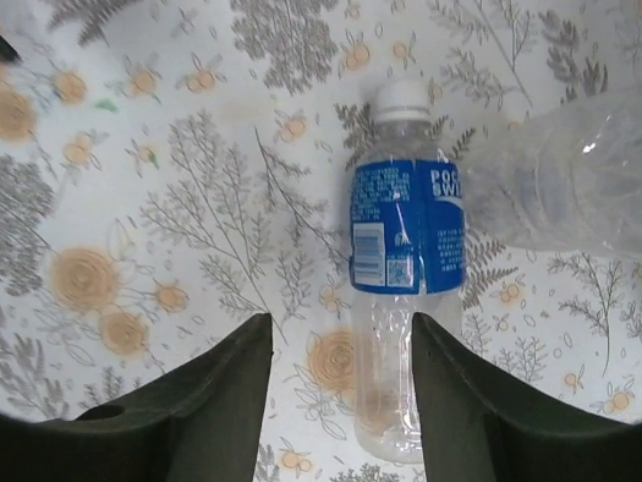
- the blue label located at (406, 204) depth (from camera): 24 cm
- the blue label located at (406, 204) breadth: 6 cm
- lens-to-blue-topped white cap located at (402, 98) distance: 28 cm
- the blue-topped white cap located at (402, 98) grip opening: 3 cm
